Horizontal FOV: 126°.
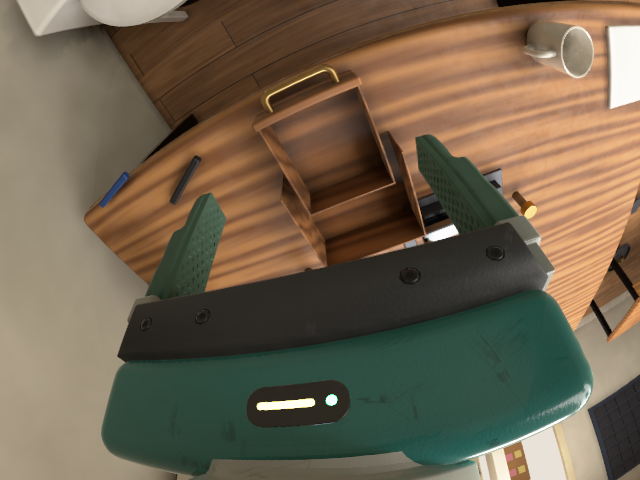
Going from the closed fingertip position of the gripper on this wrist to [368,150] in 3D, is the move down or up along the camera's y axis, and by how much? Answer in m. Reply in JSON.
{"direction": "up", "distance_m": 0.119}

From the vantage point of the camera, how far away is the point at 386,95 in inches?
16.53

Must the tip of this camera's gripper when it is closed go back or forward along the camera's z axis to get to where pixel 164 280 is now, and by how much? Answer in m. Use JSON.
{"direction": "back", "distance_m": 0.047}

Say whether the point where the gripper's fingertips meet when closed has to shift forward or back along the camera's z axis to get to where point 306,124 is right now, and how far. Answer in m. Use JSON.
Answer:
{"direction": "forward", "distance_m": 0.286}

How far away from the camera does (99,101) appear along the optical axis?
0.728 m

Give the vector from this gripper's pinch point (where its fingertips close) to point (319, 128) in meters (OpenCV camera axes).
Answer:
(0.002, -0.146, 0.292)

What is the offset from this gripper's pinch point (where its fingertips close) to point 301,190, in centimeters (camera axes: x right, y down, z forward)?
(-2.7, -4.9, 32.5)

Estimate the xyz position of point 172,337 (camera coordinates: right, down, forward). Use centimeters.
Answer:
(-3.7, 2.5, 6.4)

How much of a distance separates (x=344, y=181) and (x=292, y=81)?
209mm

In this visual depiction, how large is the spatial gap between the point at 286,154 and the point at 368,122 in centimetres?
14.4

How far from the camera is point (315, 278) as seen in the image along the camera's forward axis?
6.7 centimetres

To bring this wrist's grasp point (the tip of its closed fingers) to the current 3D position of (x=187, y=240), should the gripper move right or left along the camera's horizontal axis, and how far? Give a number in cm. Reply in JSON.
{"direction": "left", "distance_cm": 5.6}

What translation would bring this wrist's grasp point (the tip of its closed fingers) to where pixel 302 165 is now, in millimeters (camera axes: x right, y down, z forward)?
(-27, -95, 335)

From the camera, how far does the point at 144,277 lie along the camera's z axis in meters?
0.677

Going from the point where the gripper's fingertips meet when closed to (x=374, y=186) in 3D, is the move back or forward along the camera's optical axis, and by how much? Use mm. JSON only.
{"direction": "forward", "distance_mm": 307}

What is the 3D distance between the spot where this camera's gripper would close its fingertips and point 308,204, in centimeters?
33.8

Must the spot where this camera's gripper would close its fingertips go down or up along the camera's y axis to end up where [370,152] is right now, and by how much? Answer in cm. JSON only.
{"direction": "up", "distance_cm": 11.6}

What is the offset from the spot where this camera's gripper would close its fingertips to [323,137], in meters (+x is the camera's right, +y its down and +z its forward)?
(0.009, -0.134, 0.303)

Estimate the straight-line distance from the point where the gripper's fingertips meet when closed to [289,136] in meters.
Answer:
0.331

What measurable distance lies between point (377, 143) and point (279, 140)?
0.520ft
